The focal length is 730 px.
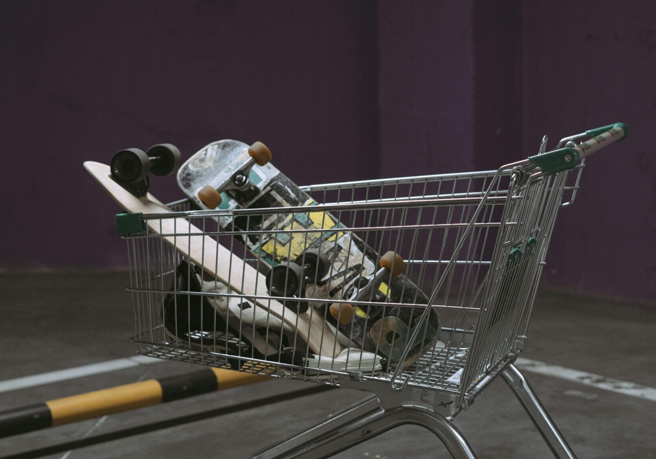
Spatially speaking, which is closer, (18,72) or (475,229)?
(475,229)

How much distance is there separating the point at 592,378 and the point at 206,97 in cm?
360

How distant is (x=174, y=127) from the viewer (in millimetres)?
5532

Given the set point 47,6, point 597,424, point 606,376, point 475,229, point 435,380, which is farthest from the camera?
point 47,6

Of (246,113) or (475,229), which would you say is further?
(246,113)

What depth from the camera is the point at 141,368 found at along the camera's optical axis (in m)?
3.20

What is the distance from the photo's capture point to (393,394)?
147 centimetres

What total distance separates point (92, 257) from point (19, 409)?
3.36 meters

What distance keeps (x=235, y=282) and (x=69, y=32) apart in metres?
4.18

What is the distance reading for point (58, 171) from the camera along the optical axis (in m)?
5.48

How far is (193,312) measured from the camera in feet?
5.94

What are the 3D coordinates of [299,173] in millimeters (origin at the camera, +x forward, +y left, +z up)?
(5667, 222, 434)

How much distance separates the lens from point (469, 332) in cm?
174

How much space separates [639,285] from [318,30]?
2914 millimetres

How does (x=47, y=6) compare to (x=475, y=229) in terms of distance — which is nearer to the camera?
(x=475, y=229)

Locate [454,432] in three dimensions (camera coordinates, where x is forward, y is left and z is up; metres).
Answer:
(1.39, -0.24, -0.39)

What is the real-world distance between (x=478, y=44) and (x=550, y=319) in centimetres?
182

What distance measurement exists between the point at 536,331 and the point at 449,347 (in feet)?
8.41

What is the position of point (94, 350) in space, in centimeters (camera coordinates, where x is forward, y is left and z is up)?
(349, 111, -58)

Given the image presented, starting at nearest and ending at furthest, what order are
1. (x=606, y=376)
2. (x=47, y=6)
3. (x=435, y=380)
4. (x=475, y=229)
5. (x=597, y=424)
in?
1. (x=435, y=380)
2. (x=597, y=424)
3. (x=606, y=376)
4. (x=475, y=229)
5. (x=47, y=6)

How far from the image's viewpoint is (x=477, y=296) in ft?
5.13

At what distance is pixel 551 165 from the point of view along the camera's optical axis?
1.35 meters

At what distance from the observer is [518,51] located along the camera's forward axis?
4923mm
